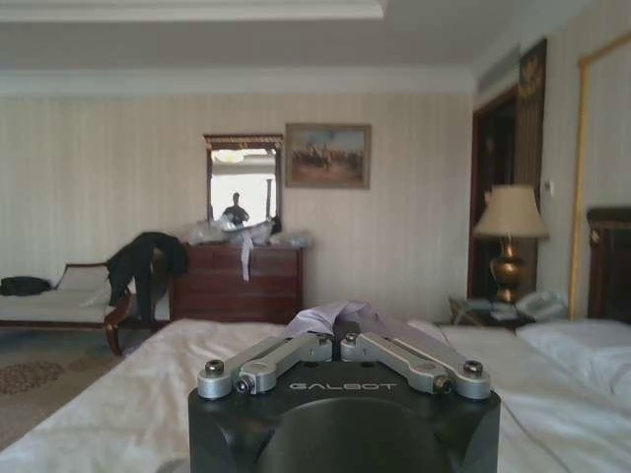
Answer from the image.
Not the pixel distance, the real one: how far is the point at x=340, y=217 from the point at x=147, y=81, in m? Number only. 2.302
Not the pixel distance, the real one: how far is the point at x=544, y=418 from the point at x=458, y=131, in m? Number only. 3.238
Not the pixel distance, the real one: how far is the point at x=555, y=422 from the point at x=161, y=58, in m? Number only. 3.744
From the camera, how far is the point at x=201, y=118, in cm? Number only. 374.3
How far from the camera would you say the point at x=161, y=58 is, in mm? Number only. 3396
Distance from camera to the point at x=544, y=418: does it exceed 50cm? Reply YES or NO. YES
